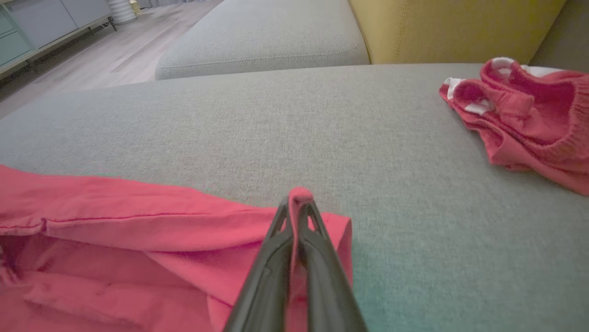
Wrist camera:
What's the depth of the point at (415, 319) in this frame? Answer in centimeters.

13.5

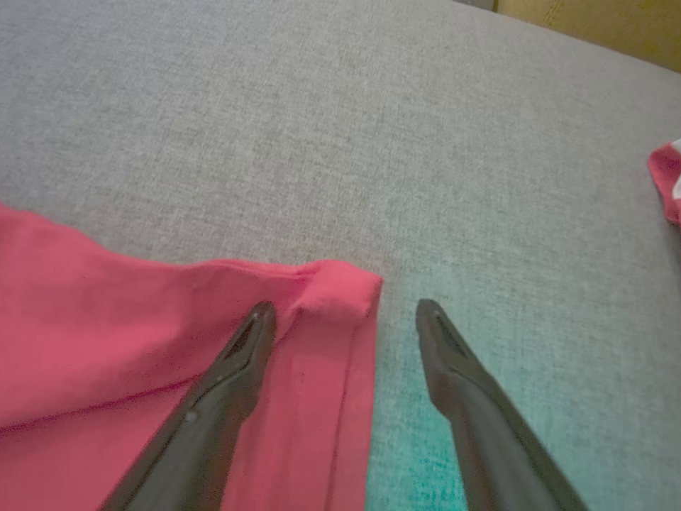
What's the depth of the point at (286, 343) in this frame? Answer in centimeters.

10.7

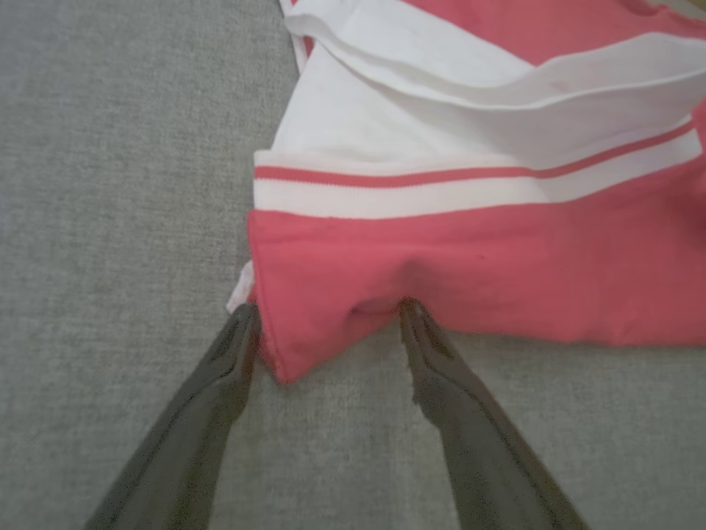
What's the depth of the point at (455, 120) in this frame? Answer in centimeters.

12.3

